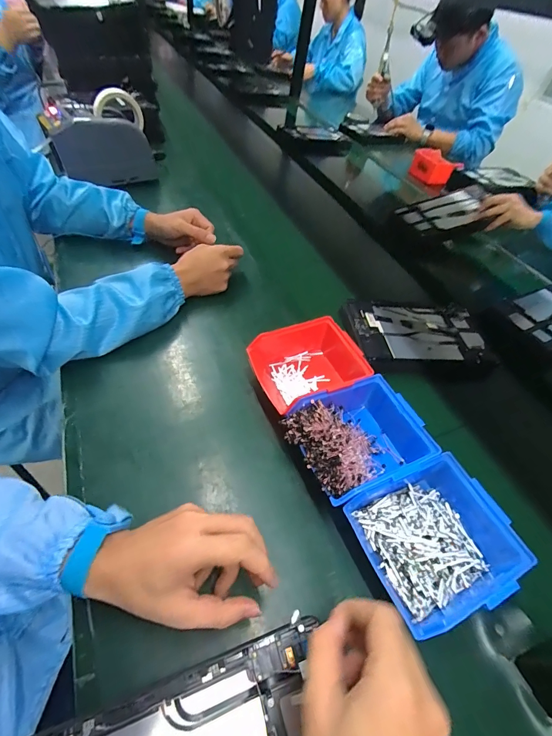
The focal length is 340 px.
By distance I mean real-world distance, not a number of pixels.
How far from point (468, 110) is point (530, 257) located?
706 millimetres

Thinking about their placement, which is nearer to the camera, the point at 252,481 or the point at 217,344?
the point at 252,481

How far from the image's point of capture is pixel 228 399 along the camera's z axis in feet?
1.53

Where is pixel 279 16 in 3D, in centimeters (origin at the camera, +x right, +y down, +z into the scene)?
(2.3, -211.4, 204.2)

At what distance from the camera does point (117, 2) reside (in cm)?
90.3

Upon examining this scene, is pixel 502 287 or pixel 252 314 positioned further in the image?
pixel 502 287

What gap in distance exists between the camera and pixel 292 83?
152.5 centimetres

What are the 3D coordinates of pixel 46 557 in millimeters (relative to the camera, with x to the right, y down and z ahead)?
(-182, 150, 269)

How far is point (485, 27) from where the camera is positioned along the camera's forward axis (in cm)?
111.9

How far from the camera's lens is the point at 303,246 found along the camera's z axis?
0.77 m

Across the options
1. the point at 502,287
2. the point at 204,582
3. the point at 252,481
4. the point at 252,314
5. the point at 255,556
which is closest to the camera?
the point at 255,556

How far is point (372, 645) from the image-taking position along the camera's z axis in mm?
209

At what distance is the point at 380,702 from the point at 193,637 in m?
0.19

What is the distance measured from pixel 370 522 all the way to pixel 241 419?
19.4 centimetres

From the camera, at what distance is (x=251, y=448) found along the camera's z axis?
422mm

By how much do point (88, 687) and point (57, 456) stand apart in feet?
1.56

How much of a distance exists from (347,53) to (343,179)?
625 mm

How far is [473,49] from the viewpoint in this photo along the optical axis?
119.0 cm

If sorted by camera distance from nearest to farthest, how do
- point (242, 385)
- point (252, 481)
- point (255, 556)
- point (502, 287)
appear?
point (255, 556)
point (252, 481)
point (242, 385)
point (502, 287)

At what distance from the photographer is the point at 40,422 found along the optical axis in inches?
24.35

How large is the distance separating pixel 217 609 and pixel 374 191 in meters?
1.92

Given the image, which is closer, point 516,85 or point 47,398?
point 47,398

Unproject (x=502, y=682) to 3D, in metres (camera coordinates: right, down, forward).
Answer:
(0.203, 0.282, 0.304)
